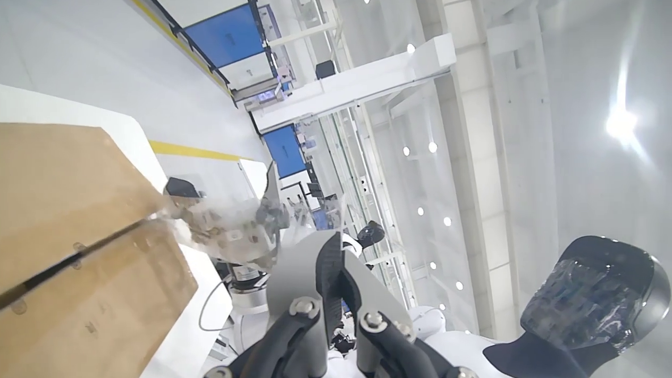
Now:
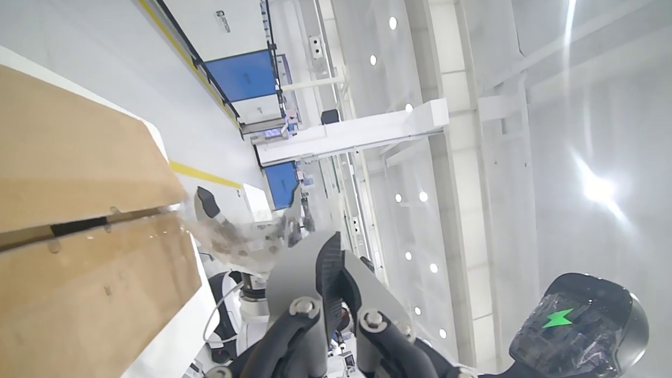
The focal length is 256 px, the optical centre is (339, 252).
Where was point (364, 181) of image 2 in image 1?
[368, 137]
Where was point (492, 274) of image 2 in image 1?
[508, 223]
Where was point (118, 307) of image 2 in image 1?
[106, 341]
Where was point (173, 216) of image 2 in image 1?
[154, 224]
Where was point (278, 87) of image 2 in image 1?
[266, 44]
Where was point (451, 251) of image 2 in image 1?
[465, 202]
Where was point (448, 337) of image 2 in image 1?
[465, 289]
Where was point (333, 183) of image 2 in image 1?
[336, 143]
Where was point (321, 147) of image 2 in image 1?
[319, 105]
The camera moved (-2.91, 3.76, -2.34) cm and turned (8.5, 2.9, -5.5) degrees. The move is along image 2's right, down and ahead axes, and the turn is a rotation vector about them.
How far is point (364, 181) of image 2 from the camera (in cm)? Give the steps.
Same point in image 1: (368, 137)
Lens distortion: small
Without the rotation = (368, 137) rotated by (-8.5, -2.9, 5.5) degrees = (362, 183)
Shift in x = 362 - 364 = -2 px, too small to triangulate
Estimated depth ≈ 943.8 cm
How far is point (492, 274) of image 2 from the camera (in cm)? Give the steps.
Same point in image 1: (508, 223)
Lens distortion: small
Without the rotation = (508, 223) rotated by (-8.5, -2.9, 5.5) degrees = (490, 277)
Shift in y = 277 - 274 = 3 px, too small to triangulate
Estimated depth ≈ 769.7 cm
